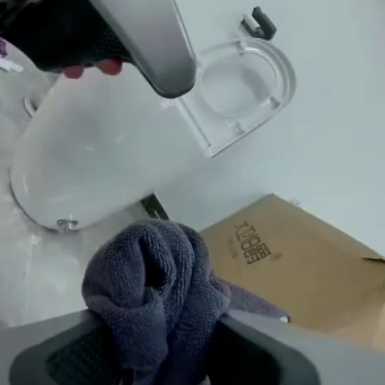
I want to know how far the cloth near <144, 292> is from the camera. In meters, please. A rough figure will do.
The cloth near <144, 292> sits about 0.08m away.
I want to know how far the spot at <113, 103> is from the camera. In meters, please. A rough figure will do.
The spot at <113, 103> sits about 0.27m away.
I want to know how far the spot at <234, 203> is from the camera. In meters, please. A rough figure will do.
The spot at <234, 203> sits about 1.06m away.
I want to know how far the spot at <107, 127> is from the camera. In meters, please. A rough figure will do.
The spot at <107, 127> sits about 0.29m away.
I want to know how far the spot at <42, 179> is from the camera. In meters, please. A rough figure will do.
The spot at <42, 179> sits about 0.33m away.
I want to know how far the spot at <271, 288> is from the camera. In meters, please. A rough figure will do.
The spot at <271, 288> sits about 0.42m away.
